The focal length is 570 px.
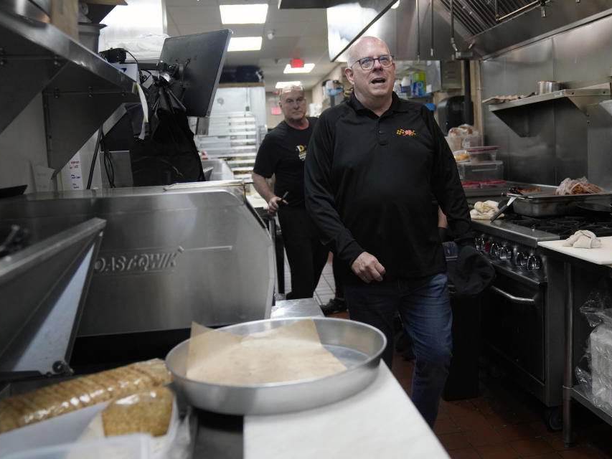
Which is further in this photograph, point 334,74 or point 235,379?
point 334,74

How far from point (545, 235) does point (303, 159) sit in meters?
1.83

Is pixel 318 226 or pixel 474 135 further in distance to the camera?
pixel 474 135

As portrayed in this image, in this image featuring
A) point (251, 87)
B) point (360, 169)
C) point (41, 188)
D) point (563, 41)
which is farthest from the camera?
point (251, 87)

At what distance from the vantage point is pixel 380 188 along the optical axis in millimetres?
2271

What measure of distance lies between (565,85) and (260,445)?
12.4 feet

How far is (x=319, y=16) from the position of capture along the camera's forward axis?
24.8 ft

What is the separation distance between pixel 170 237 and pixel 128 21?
357 centimetres

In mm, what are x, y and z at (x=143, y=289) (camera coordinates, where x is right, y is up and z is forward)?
(-362, -134, 1275)

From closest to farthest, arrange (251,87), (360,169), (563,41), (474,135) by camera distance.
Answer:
(360,169) → (563,41) → (474,135) → (251,87)

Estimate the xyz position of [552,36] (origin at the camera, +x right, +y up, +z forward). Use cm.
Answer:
(173, 135, 403)

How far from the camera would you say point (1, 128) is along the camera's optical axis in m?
1.22

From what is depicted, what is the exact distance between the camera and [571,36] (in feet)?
12.6

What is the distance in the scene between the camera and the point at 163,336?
1328 millimetres

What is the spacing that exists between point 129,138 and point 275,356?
5.88 feet

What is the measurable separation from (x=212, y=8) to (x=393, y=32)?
2.62m

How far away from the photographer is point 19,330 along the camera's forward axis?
3.56ft

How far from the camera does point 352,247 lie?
2227mm

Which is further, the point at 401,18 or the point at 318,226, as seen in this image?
the point at 401,18

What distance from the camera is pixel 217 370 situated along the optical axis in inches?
43.4

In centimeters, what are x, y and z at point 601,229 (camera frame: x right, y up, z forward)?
(145, 0, 281)

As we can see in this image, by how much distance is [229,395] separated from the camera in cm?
97

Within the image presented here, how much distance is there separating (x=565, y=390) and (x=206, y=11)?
6042 mm
